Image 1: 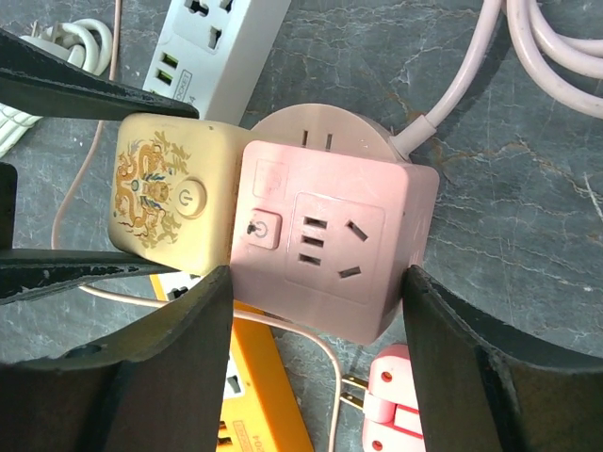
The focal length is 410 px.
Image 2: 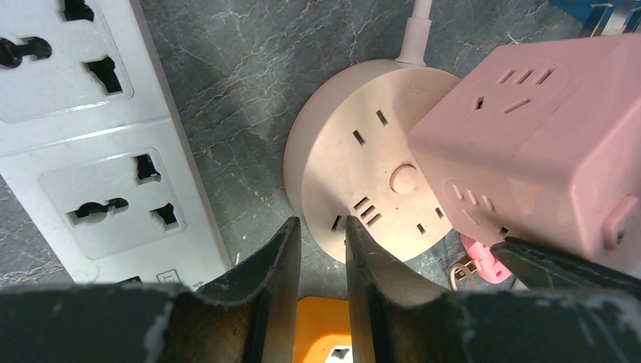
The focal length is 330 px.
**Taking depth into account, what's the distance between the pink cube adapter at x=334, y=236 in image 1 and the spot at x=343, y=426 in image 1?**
My estimate is 15.9 cm.

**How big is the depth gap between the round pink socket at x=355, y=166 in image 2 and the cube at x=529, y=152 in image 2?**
Just about 5.5 cm.

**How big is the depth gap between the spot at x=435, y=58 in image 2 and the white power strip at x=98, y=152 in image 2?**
It's 6.7 cm deeper.

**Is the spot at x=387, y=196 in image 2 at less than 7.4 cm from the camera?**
No.

